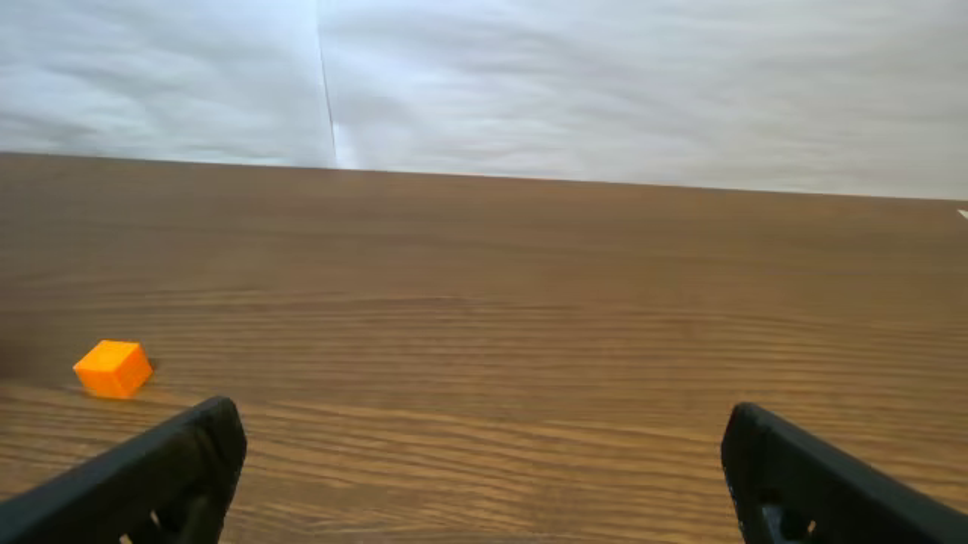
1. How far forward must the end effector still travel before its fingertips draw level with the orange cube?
~16.8cm
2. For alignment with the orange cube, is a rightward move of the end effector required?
nope
